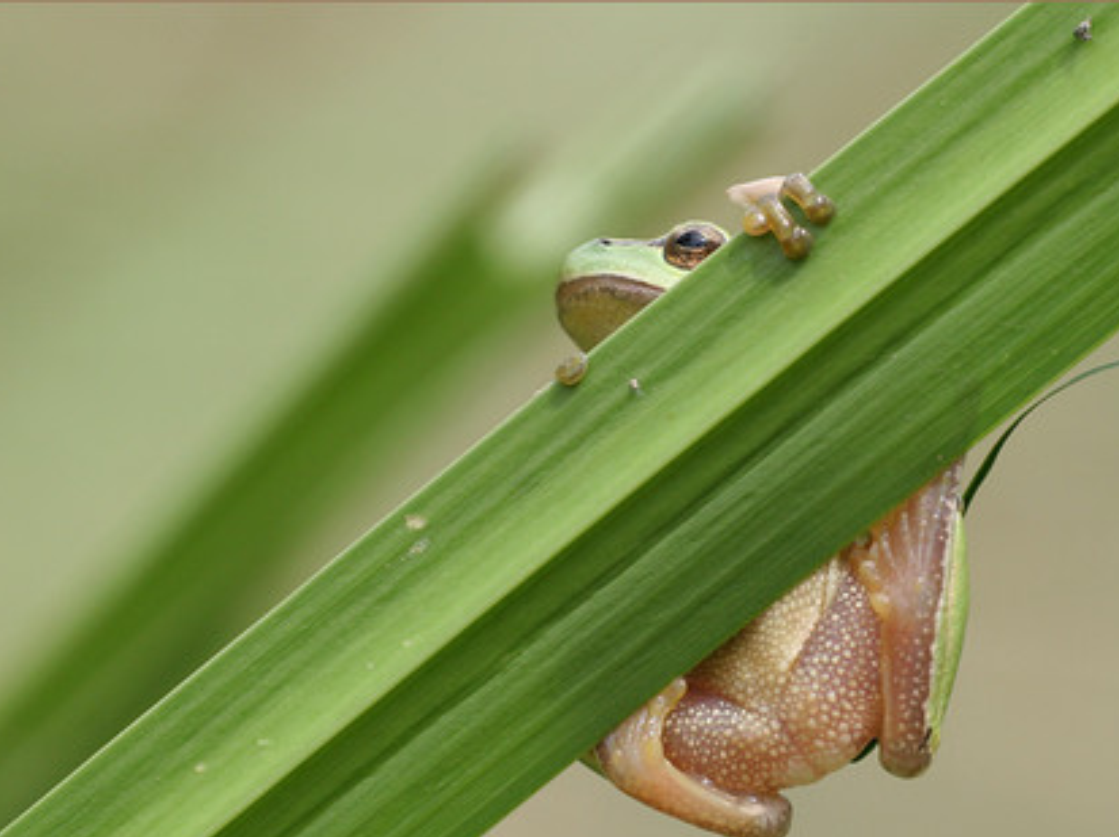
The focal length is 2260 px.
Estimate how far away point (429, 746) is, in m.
0.106
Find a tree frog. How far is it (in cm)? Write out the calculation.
Pixel: (811, 635)
Opposite edges: (730, 190), (784, 835)
Apparent span = √((784 − 730)² + (835 − 190)²) = 647 px
True span ≈ 3.6 cm
Depth = focal length × true span / apparent span = 2260 × 3.6 / 647 = 12.6 cm
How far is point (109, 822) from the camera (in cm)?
10.4
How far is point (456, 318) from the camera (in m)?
0.105
